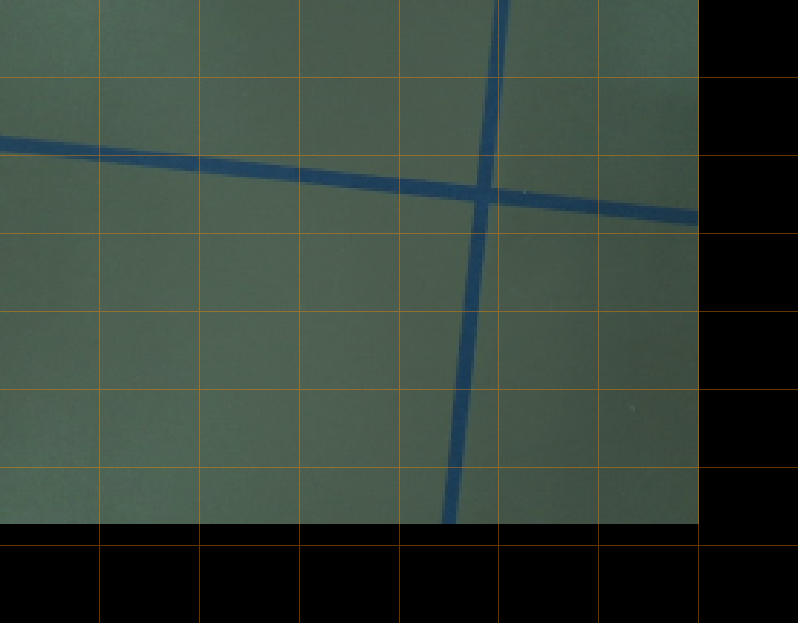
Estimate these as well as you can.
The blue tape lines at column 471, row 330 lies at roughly 33.7 centimetres from the camera.
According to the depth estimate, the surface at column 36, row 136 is 32.8 centimetres from the camera.
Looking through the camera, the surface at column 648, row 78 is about 33.6 centimetres away.
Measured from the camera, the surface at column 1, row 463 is 33.2 centimetres away.
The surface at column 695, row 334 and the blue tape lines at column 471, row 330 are 15.0 centimetres apart.
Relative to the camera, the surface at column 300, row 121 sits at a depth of 33.1 centimetres.
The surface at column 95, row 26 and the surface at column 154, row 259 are 15.3 centimetres apart.
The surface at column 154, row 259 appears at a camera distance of 33.1 centimetres.
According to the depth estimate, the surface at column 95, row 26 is 32.7 centimetres from the camera.
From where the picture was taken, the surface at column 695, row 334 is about 34.1 centimetres away.
